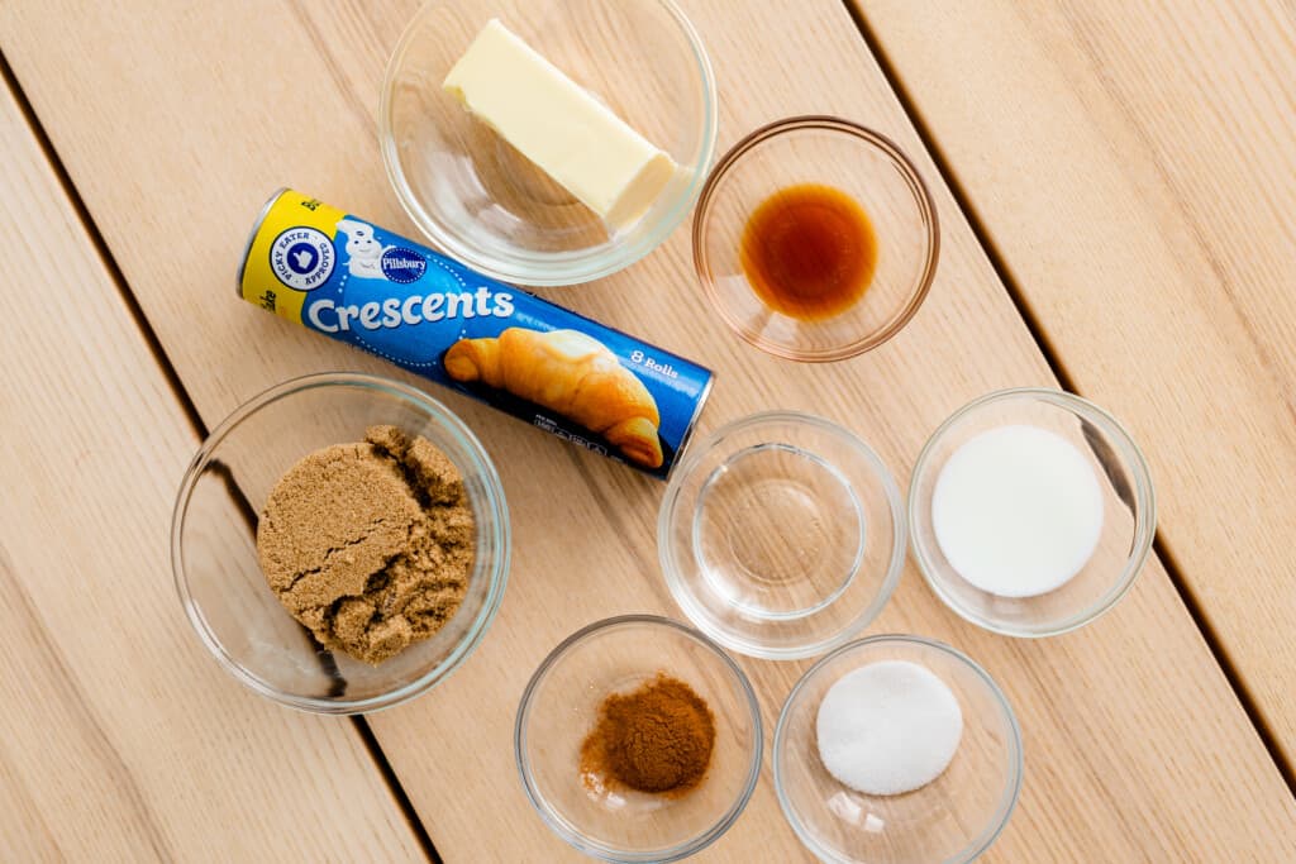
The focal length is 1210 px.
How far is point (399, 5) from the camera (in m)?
0.508
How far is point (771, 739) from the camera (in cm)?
51.2
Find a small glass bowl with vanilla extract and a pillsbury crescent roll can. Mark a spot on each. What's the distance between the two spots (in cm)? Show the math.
Small glass bowl with vanilla extract: pixel (815, 238), depth ~ 51.7 cm
Pillsbury crescent roll can: pixel (472, 330), depth ~ 48.4 cm
Gap in the image plane ~ 14.8 cm
Depth gap = 51.7 - 48.4 = 3.3 cm
Total distance = sqrt(gap in the image plane**2 + depth gap**2) = sqrt(14.8**2 + 3.3**2) = 15.2 cm
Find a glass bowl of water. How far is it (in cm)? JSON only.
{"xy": [781, 536], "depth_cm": 52.4}
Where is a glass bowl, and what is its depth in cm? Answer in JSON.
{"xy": [233, 544], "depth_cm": 51.0}
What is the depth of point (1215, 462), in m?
0.515
